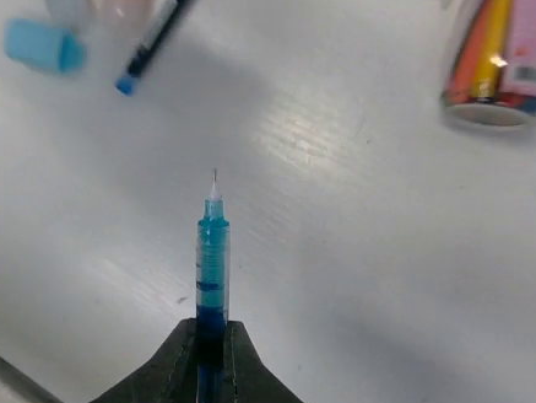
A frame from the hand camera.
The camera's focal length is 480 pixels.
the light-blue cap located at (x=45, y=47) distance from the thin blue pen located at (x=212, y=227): 0.204 m.
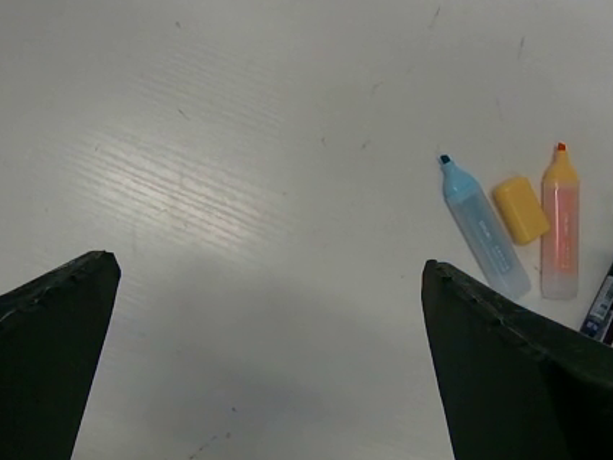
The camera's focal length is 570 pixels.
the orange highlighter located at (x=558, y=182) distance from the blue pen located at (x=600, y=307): 0.090 m.
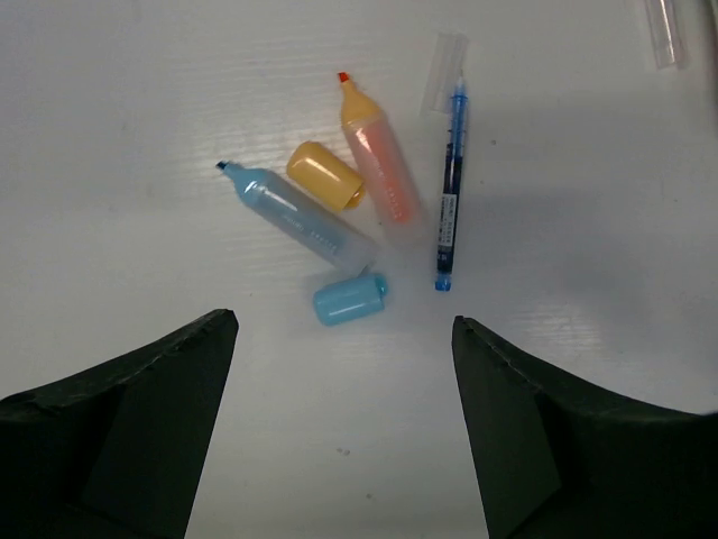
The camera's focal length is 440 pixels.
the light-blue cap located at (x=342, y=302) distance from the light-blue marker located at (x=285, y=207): 0.064 m.
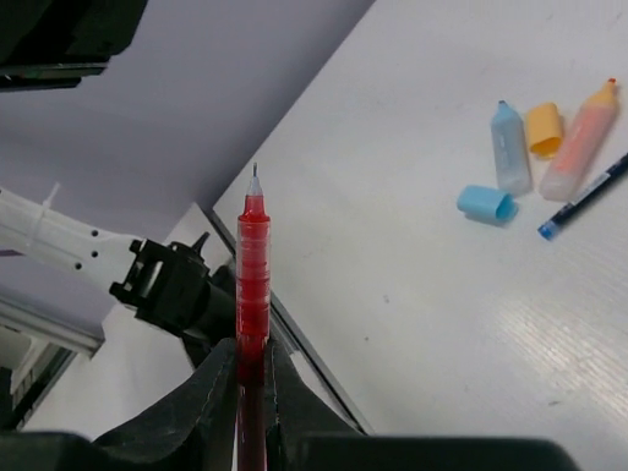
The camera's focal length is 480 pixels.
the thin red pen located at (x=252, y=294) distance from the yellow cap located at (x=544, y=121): 0.354 m.
